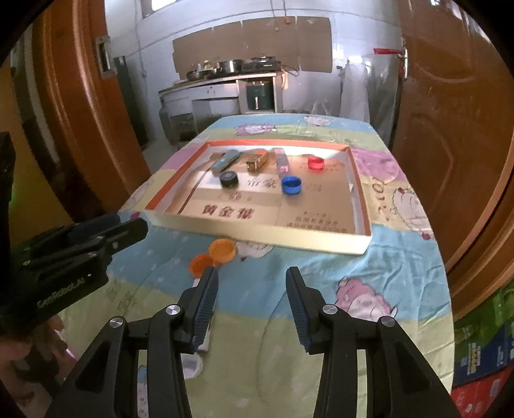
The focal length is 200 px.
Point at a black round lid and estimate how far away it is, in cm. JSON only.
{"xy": [227, 177], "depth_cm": 31.3}
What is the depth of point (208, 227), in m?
0.241
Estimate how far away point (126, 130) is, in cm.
30.9
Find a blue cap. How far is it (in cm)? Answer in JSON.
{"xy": [291, 183], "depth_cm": 29.4}
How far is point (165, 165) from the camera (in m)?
0.422
